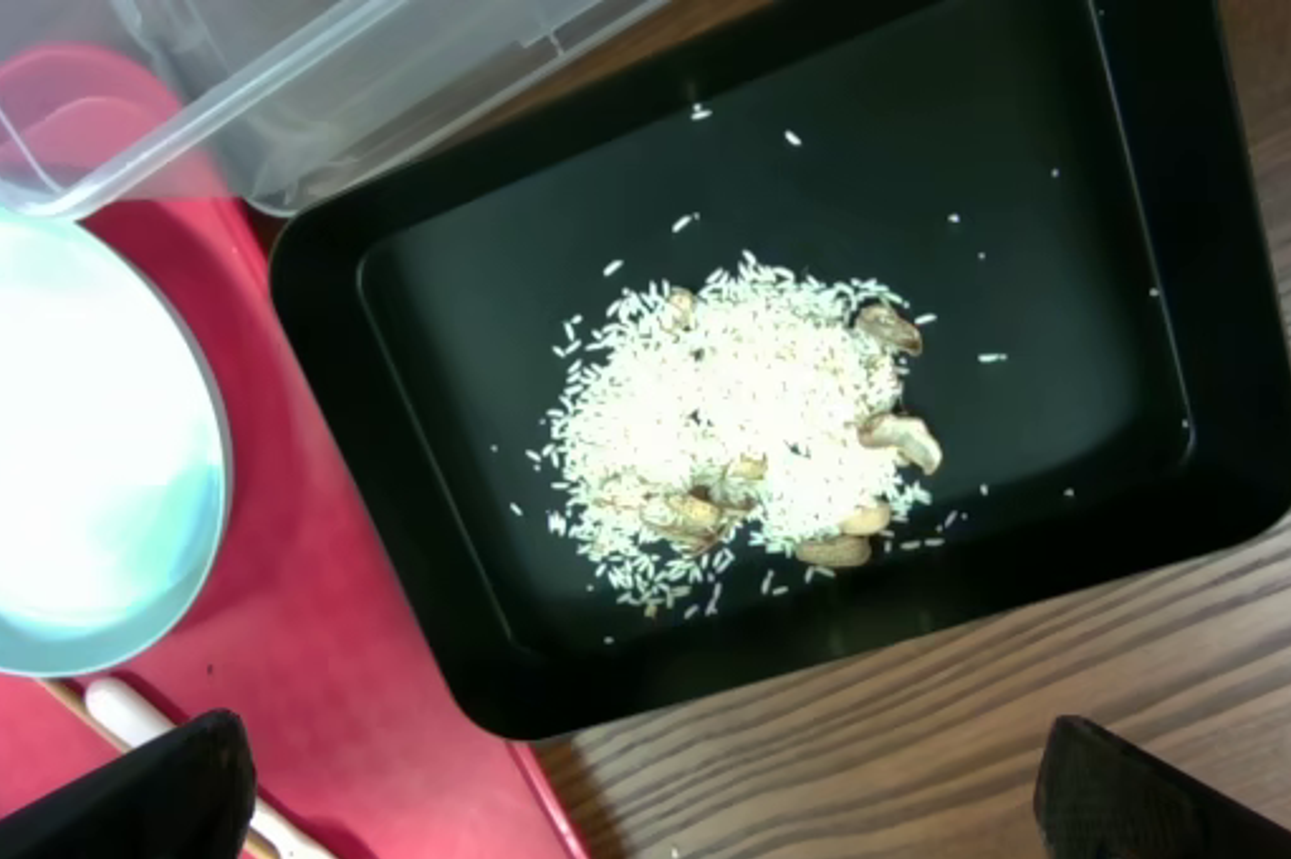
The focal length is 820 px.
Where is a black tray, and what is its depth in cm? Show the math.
Location: (951, 99)
Edges: (349, 464), (1254, 202)
Apparent size = sqrt((1254 - 349)^2 + (464 - 202)^2) = 942 px
Real size: about 27.2 cm
Depth = focal length * real size / apparent size = 820 * 27.2 / 942 = 23.7 cm
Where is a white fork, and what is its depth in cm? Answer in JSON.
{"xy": [122, 706], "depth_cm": 33.2}
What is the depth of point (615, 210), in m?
0.268
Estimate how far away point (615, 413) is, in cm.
28.3
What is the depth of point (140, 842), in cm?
7.5
